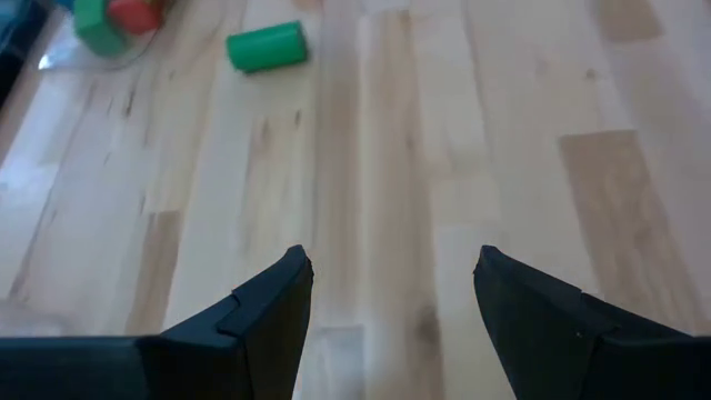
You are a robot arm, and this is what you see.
I'm aiming for the green bar block located at column 100, row 35: left or right from here? Left
What translation, sideways and vertical only, points the jaws at the green cylinder located at column 270, row 48 in m? 0.082 metres to the left, 0.074 metres up
Along the direction of approach, how far does the green cylinder located at column 270, row 48 lie ahead of the tips in m? Roughly 0.216 metres
Up or down in the image to point at the green bar block located at column 100, row 35? Up
